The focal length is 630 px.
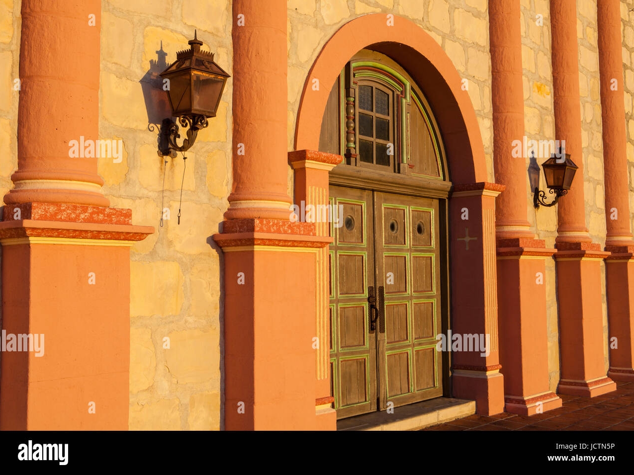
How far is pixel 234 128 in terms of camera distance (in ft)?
14.9

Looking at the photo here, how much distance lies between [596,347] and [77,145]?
6.95 metres

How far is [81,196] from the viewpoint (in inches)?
139

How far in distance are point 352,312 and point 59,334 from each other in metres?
2.97

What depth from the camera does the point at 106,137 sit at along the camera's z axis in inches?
152

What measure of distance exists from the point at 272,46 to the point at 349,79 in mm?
1342

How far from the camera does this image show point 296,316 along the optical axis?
179 inches

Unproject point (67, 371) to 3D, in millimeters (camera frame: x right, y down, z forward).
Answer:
(-1324, 712, 3370)

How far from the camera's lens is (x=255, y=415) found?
4.23m

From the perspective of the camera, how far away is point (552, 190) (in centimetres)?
788

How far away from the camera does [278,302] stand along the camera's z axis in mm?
4418

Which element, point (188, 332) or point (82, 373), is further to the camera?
point (188, 332)

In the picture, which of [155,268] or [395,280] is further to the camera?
[395,280]

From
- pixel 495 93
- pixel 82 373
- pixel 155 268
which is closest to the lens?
pixel 82 373

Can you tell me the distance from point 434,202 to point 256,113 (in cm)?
293

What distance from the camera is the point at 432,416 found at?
6.04 m

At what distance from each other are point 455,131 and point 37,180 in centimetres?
455

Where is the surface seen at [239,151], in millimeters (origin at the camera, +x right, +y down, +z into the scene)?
(-553, -611, 4523)

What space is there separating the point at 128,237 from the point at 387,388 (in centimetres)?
336

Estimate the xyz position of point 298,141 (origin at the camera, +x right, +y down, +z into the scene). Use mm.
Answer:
(-144, -752, 4961)

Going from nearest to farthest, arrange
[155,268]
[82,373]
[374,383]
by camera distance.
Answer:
[82,373], [155,268], [374,383]

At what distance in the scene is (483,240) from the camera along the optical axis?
22.0 feet
